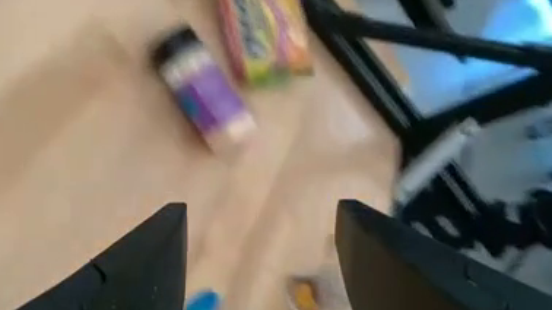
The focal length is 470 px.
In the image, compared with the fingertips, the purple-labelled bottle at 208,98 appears higher.
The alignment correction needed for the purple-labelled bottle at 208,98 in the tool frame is 1.6 centimetres to the left and 5.4 centimetres down.
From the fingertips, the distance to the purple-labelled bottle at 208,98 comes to 29.8 centimetres.
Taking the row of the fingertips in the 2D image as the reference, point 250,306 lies below it.
